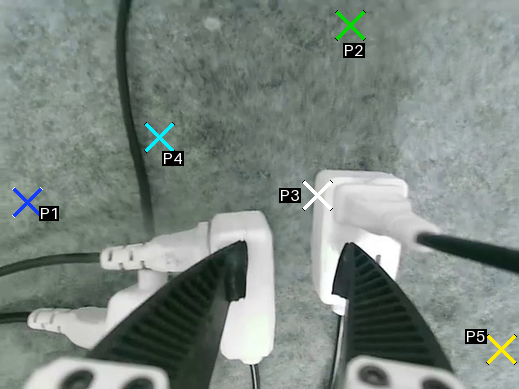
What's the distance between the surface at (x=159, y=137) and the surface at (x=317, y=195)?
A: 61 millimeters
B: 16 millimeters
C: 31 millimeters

A

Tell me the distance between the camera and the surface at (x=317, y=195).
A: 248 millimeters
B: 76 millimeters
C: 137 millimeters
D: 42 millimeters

C

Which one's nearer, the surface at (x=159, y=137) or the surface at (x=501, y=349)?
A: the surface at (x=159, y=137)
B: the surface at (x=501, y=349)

A

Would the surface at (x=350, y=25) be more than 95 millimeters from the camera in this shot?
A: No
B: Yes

B

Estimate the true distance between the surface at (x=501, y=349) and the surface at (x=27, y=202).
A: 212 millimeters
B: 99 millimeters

A

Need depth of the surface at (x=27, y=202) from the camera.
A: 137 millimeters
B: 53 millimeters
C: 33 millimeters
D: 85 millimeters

A

